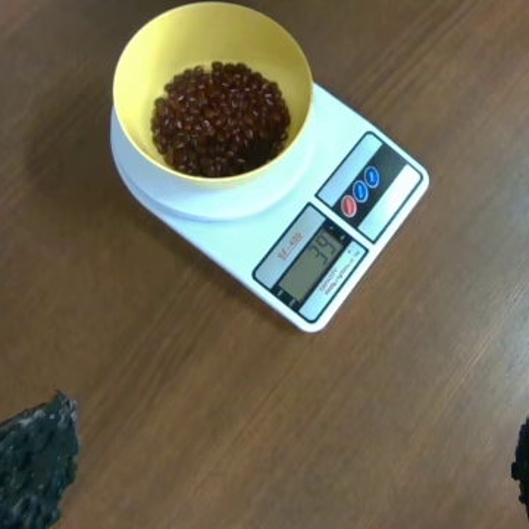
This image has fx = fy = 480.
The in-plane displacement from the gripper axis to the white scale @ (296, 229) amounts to 1 centimeter to the left and 5 centimeters down.
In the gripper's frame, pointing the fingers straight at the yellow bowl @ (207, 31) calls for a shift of 6 centimeters to the left and 7 centimeters up.
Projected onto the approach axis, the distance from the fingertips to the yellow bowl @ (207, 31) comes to 28 centimeters.
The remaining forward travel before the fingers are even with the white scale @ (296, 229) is 24 centimeters.
